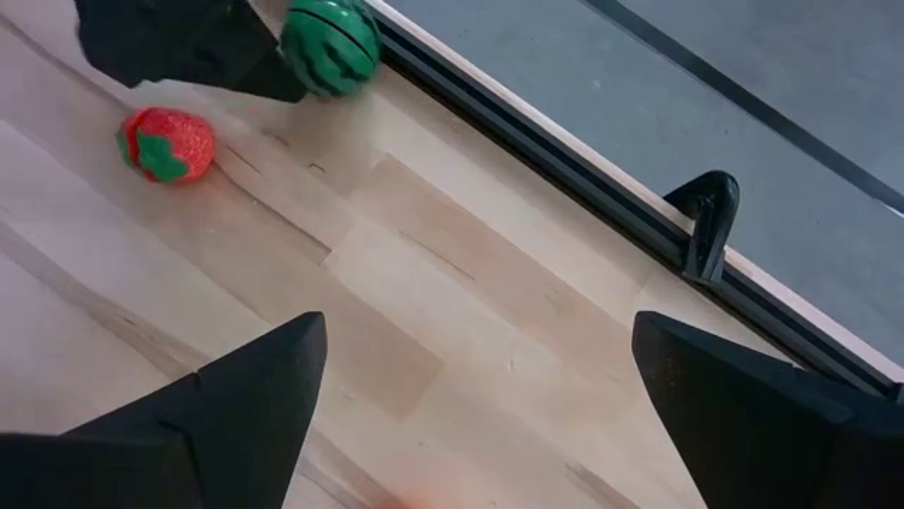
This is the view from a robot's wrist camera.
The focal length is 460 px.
(1) If the strawberry near (167, 146) is to end up where the melon is now, must it go right or left in the camera view?
Solution: right
(2) Suppose a coordinate system puts the strawberry near (167, 146) at a higher x than the melon. Toward which image side, left or right, does x increase?
Solution: left
